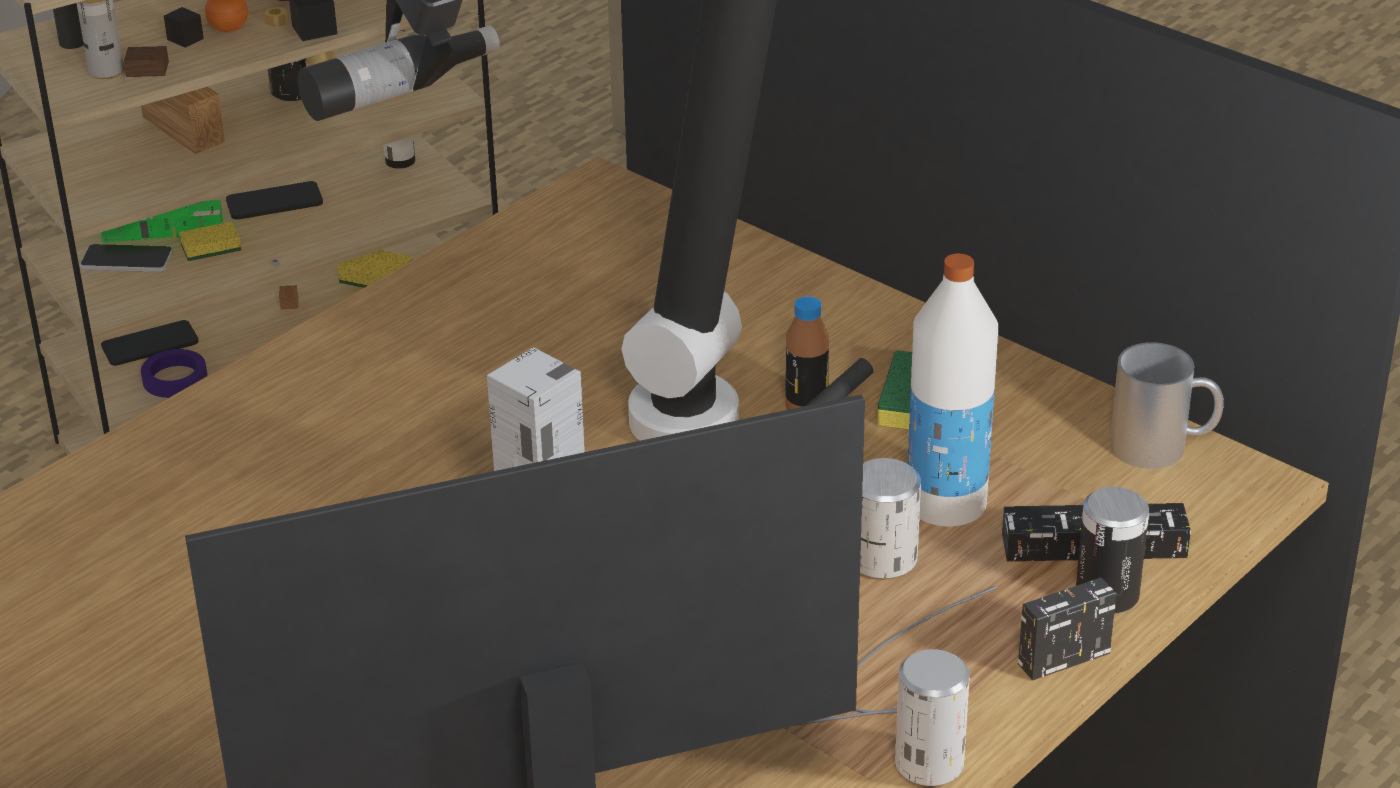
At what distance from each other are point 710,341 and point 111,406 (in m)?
1.664

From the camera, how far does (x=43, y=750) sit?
248.6 centimetres

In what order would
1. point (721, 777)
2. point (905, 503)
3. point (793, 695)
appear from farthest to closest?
point (905, 503)
point (721, 777)
point (793, 695)

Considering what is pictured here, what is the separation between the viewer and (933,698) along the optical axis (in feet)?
7.732

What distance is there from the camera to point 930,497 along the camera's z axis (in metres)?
2.734

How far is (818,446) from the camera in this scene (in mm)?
2112

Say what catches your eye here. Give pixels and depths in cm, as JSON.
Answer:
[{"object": "mug", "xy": [1156, 405], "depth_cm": 277.9}]

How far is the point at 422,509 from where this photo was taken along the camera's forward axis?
201.6cm

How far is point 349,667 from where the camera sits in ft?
6.833

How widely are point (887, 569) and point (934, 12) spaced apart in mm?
706

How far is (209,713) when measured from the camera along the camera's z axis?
2.526 meters

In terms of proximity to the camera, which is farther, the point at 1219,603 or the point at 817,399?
the point at 1219,603

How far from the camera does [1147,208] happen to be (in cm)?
289.2

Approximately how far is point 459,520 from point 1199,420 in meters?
1.230

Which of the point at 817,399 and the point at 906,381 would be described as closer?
the point at 817,399

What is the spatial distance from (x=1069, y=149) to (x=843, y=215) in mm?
394

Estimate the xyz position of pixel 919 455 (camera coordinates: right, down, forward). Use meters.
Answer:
(0.234, 0.066, 2.715)

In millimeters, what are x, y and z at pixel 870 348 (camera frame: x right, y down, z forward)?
(203, -54, 3029)
